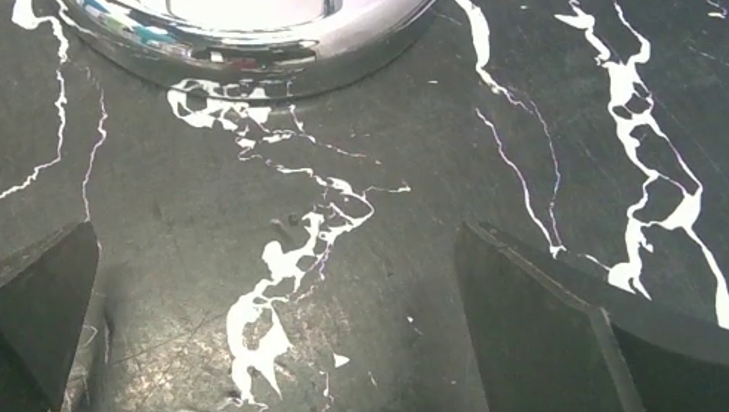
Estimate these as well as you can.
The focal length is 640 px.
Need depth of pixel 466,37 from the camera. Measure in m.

0.215 meters

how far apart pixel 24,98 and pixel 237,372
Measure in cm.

10.2 centimeters

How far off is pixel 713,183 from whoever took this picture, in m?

0.213 meters

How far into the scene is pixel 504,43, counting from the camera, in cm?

21.7 centimeters

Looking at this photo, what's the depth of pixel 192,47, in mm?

181 millimeters

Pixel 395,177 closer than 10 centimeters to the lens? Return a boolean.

false

